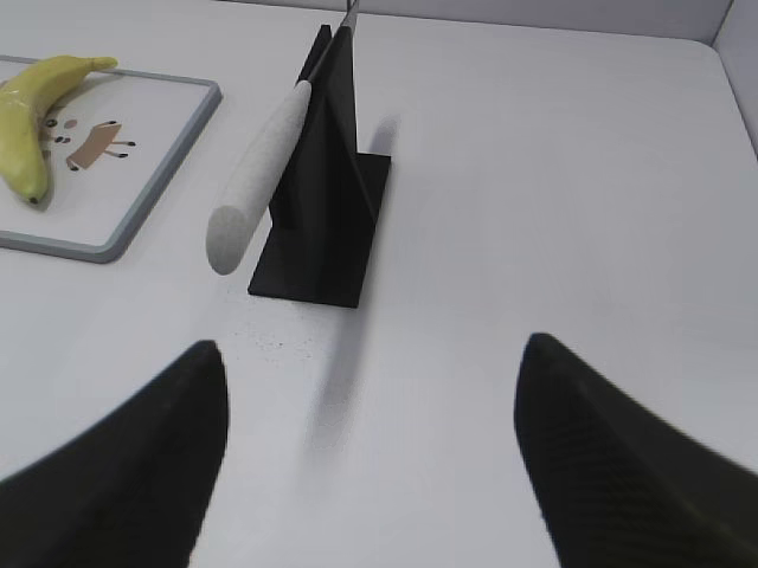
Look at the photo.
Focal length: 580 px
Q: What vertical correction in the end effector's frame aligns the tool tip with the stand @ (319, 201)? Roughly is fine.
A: down: 5 cm
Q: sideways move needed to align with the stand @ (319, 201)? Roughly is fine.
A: left: 3 cm
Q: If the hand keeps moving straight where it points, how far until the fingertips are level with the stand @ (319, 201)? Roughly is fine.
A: about 26 cm
